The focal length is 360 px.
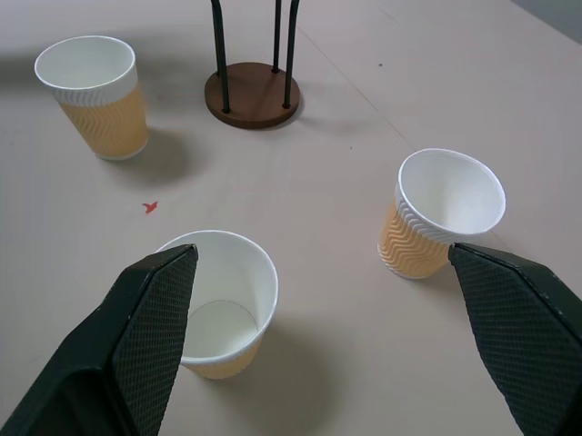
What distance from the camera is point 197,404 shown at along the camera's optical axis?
231 millimetres

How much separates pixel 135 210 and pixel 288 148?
157 mm

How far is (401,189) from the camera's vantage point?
24.0 centimetres

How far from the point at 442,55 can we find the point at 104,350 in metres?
0.554

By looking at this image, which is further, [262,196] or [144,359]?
[262,196]

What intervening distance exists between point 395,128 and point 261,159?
15.5 centimetres

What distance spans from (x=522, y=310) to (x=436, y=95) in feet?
1.391

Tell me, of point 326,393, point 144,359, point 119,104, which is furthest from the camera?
point 119,104

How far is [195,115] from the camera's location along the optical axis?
0.382 metres

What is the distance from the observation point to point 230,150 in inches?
14.13

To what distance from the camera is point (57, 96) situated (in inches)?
11.00

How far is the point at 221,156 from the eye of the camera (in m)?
0.353

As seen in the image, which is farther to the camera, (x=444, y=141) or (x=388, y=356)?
(x=444, y=141)

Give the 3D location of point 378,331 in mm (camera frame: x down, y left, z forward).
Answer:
(83, -70, 270)

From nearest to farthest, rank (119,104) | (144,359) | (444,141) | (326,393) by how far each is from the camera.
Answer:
(144,359) → (326,393) → (119,104) → (444,141)

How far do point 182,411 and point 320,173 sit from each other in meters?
0.229

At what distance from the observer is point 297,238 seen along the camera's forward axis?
308 mm

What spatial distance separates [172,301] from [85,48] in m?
0.317

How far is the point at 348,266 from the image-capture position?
11.75 inches

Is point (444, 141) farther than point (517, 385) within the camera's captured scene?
Yes

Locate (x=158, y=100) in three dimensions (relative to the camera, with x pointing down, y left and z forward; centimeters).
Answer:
(-12.9, 13.7, 39.0)

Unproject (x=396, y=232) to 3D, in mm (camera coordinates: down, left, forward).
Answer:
(9, -82, 268)

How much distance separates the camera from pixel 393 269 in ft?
0.982
